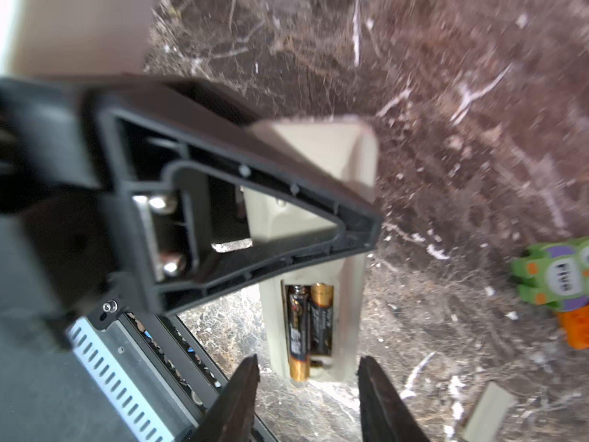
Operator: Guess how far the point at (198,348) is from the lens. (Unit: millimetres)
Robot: 281 millimetres.
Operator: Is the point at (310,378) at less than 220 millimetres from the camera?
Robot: Yes.
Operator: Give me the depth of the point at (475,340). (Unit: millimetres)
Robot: 226 millimetres.
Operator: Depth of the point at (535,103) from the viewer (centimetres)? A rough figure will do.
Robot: 23 centimetres.
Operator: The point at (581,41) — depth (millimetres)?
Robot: 220 millimetres.
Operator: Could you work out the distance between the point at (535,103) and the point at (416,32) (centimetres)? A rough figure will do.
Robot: 13 centimetres.
